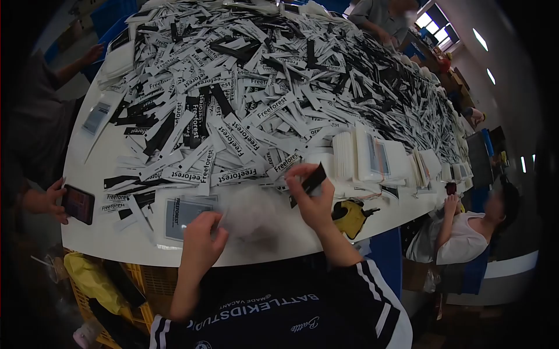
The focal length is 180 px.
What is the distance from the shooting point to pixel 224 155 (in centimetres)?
37.0

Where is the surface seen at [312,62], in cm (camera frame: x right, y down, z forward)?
(10.8, -33.8, 45.8)

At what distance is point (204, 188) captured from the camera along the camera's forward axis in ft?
1.054

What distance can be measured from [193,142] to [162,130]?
0.088 metres

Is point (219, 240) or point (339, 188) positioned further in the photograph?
point (339, 188)

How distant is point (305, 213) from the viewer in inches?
10.84

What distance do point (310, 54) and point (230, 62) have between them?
0.252 meters

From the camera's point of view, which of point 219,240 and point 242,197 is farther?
point 242,197

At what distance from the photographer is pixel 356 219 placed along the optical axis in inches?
17.34

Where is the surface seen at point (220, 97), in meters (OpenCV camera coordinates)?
(-0.132, -0.181, 0.382)

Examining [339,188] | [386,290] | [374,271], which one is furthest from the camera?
[339,188]

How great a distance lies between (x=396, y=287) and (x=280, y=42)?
3.516 ft

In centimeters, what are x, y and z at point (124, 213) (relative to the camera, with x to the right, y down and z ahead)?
(-34.2, 8.8, 28.5)

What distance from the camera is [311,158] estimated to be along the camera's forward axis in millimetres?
416

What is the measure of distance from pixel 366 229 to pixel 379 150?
0.266 m

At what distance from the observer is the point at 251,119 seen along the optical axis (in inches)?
15.44

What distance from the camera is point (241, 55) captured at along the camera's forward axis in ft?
1.284

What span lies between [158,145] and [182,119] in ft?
0.255

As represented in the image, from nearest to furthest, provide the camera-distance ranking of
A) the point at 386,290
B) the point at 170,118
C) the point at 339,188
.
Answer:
the point at 386,290 → the point at 170,118 → the point at 339,188

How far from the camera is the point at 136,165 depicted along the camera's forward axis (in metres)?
0.315

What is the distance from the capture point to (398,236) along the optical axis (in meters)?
0.617

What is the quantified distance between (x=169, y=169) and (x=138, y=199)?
0.110m

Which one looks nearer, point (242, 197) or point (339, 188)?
point (242, 197)
